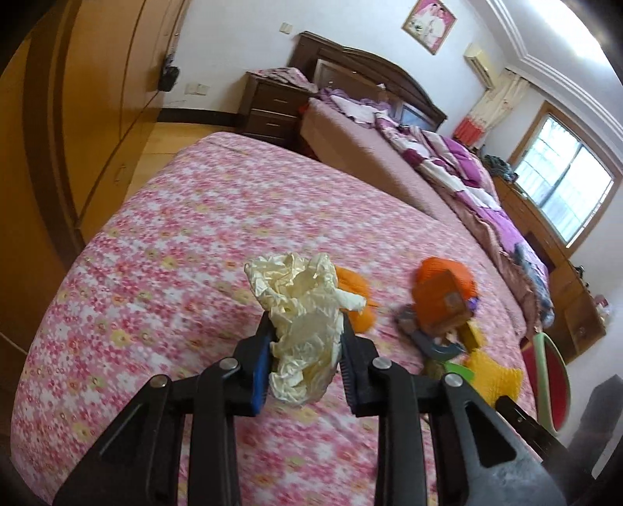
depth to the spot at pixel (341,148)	1.226 m.
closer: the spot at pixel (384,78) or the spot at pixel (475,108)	The spot at pixel (384,78).
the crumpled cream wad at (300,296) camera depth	0.109 m.
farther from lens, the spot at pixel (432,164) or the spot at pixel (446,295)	The spot at pixel (432,164).
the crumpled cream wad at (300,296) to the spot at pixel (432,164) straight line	1.281 m.
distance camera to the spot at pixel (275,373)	0.086 m.
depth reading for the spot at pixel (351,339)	0.094 m.
